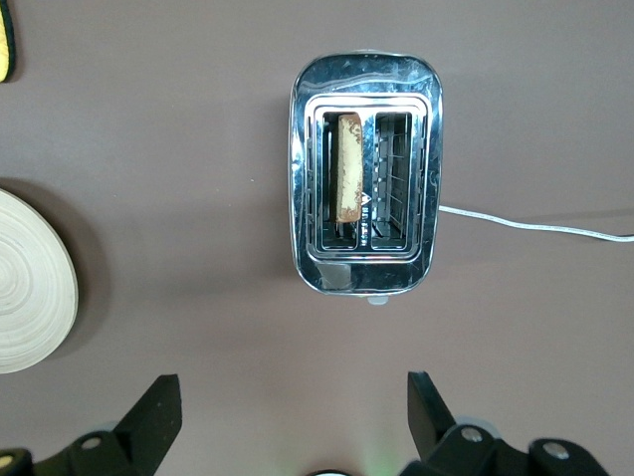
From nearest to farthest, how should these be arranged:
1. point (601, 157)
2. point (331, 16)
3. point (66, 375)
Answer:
point (331, 16)
point (601, 157)
point (66, 375)

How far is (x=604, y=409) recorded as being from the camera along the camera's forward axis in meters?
0.642

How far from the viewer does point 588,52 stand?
20.48 inches

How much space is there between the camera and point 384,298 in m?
0.476

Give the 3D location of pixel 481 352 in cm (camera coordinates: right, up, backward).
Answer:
(26.8, -18.6, -62.1)

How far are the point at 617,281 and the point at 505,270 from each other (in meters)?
0.179

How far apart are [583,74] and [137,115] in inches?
24.72

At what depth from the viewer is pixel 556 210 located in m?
0.568

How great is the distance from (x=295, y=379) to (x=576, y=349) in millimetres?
463

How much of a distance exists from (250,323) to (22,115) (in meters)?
0.450

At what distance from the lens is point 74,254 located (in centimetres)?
59.8

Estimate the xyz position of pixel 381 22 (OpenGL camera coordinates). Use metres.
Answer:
(0.087, 0.291, -0.517)

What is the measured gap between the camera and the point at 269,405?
25.56 inches

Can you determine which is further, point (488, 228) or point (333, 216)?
point (488, 228)

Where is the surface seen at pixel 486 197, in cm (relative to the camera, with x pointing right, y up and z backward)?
(25.0, 6.0, -56.6)

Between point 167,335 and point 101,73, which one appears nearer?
point 101,73

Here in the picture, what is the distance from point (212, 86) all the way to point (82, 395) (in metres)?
0.557

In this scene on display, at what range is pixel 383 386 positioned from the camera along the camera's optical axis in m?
0.638

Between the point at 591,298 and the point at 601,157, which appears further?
the point at 591,298

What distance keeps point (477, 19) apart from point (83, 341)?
76.8 cm

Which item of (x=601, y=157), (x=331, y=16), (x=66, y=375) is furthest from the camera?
(x=66, y=375)

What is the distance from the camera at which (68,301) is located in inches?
22.86

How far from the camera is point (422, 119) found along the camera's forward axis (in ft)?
1.237
